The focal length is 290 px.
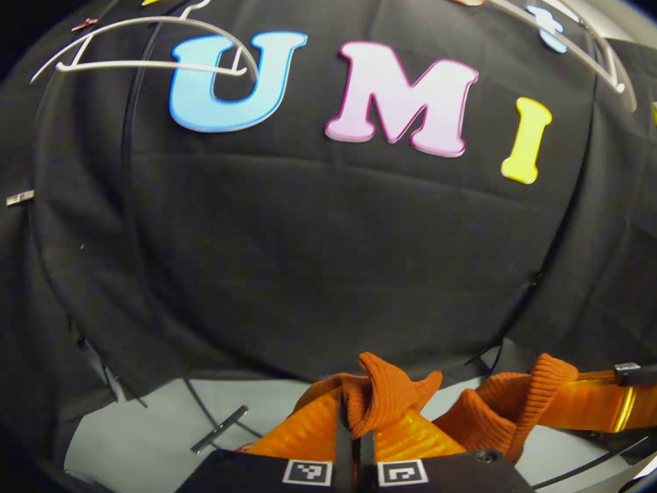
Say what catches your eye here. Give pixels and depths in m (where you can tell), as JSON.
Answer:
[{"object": "white rail", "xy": [497, 2]}, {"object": "white hanger", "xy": [148, 49]}, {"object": "black cloth wall", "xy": [340, 237], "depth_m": 0.672}]

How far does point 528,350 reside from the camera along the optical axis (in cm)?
86.1

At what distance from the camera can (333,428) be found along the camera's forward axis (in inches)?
3.36

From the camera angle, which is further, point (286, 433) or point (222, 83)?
point (222, 83)

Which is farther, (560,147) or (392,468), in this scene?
(560,147)

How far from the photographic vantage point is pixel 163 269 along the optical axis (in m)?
0.687

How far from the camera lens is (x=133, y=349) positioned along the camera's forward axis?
0.822m

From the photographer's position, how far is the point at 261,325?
0.788 metres

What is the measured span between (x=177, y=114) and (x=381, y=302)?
778 mm

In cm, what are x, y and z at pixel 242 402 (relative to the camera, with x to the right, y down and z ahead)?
(-37.5, 71.7, 94.6)

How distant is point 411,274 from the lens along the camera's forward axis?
736 millimetres

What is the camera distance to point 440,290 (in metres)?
0.777

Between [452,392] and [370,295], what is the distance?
75.0 cm

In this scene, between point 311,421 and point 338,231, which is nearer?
point 311,421

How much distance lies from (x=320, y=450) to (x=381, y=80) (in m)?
0.674

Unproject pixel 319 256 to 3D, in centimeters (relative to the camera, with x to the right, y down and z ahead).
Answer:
(-2.3, 2.8, 69.1)

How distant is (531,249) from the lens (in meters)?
0.767

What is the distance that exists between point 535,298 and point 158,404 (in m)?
1.678
